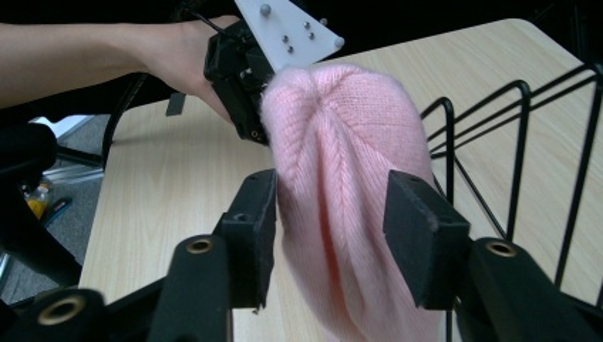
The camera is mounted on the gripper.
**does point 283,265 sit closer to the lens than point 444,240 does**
No.

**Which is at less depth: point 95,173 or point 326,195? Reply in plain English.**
Point 326,195 is the nearer one.

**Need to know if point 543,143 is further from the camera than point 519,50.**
No.

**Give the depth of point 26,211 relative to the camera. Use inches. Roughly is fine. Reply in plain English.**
I'd estimate 17 in.

